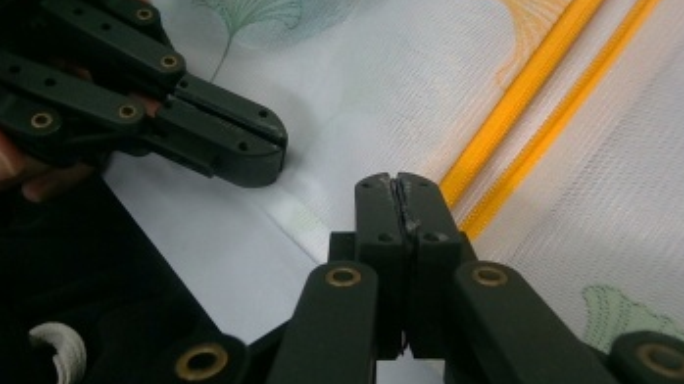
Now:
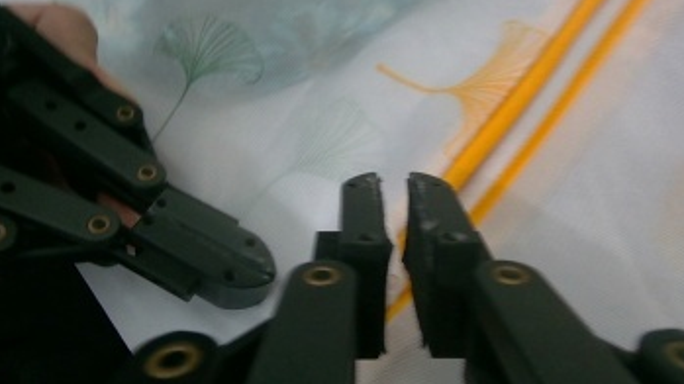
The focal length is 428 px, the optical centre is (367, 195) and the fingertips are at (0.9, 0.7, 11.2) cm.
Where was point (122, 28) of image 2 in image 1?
out of view
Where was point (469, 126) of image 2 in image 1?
[521, 49]
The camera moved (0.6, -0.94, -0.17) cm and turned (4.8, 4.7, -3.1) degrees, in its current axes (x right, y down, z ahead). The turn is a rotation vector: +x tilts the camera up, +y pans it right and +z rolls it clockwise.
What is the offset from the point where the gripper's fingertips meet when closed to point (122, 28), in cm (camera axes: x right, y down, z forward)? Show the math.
Same point in image 1: out of view, so can't triangulate
Depth by eye ≈ 21.1 cm
Right of the camera = (x − centre x) × depth / focal length = (122 − 367) × 21.1 / 428 = -12.1 cm
Down from the camera = (y − centre y) × depth / focal length = (28 − 195) × 21.1 / 428 = -8.2 cm
Offset = (right, down, depth) − fingertips = (-12.1, -8.2, 21.1) − (0.9, 0.7, 11.2) = (-13.0, -8.9, 9.9) cm
If I closed now, would that point be between the fingertips? no
